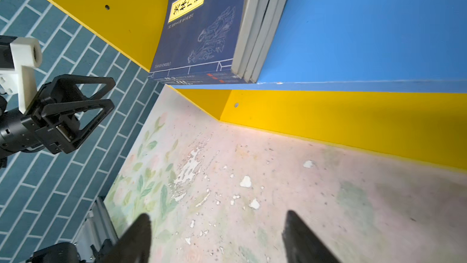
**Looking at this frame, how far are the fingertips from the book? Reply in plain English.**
Distance from the claw tips to the book is estimated at 17.0 cm.

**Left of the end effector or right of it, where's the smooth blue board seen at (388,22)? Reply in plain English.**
To line up with the smooth blue board seen at (388,22), the gripper must shift right.

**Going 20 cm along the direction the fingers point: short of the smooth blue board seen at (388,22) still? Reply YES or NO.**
NO.

